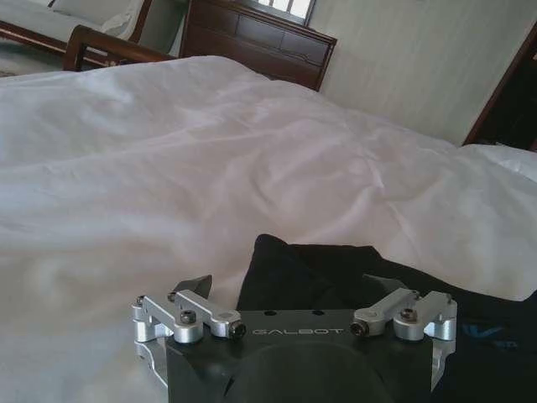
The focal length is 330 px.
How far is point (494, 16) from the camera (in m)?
2.77
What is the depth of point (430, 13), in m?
2.79
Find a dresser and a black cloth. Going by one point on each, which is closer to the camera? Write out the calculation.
Dresser: at (278, 48), depth ~ 255.0 cm
Black cloth: at (492, 365), depth ~ 21.8 cm
Comparison: 21.8 < 255.0
Answer: black cloth
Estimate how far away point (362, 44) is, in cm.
292.4
